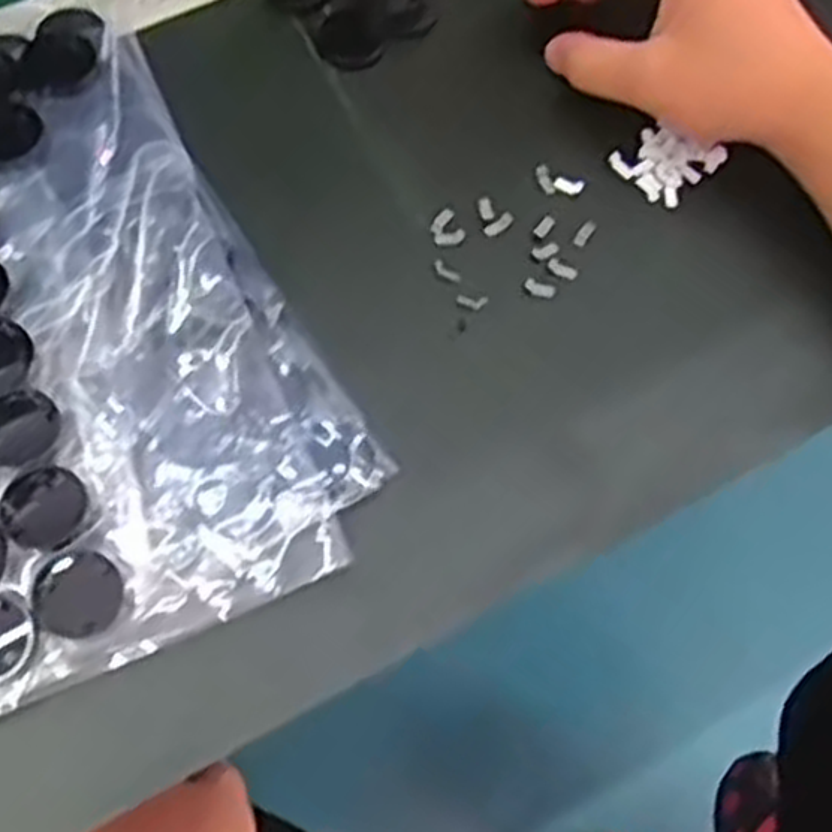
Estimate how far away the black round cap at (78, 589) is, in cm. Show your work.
Edges: (32, 594), (124, 594)
Physical span ≈ 3.2 cm
Span in the image = 124 - 32 = 92 px
Focal length ≈ 1130 px
Distance = focal length × physical span / span in the image = 1130 × 3.2 / 92 = 39.3 cm
